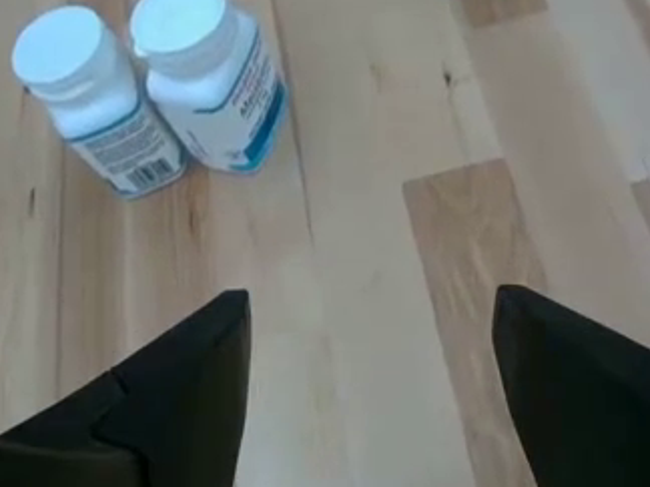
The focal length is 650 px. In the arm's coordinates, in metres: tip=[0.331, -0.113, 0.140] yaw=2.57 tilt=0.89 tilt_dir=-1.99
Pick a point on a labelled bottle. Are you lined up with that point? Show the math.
Labelled bottle: pixel (217, 89)
Where the gripper would land, going straight down: (419, 460)
Error right in the picture ≈ -0.064 m
Error up in the picture ≈ 0.131 m
Picture right, in the arm's axes = (cos(yaw), sin(yaw)) = (cos(2.57), sin(2.57)) = (-0.841, 0.541)
Picture up, in the arm's axes = (-sin(yaw), cos(yaw)) = (-0.541, -0.841)
Move = error right * picture right + error up * picture up = -0.064 * (-0.841, 0.541) + 0.131 * (-0.541, -0.841) = (-0.017, -0.145) m
Goal = tip + move = (0.331, -0.113) + (-0.017, -0.145) = (0.314, -0.258) m
Length of the move = sqrt((-0.017)^2 + (-0.145)^2) = 0.146 m
Lined up (within 0.02 m)? 0.146 >= 0.02, so no
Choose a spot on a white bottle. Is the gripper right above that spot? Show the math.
White bottle: pixel (71, 61)
Where the gripper would land, going straight down: (419, 460)
Error right in the picture ≈ -0.115 m
Error up in the picture ≈ 0.134 m
Picture right, in the arm's axes = (cos(yaw), sin(yaw)) = (cos(2.57), sin(2.57)) = (-0.841, 0.541)
Picture up, in the arm's axes = (-sin(yaw), cos(yaw)) = (-0.541, -0.841)
Move = error right * picture right + error up * picture up = -0.115 * (-0.841, 0.541) + 0.134 * (-0.541, -0.841) = (0.024, -0.175) m
Goal = tip + move = (0.331, -0.113) + (0.024, -0.175) = (0.355, -0.288) m
Length of the move = sqrt(0.024^2 + (-0.175)^2) = 0.177 m
Lined up (within 0.02 m)? 0.177 >= 0.02, so no
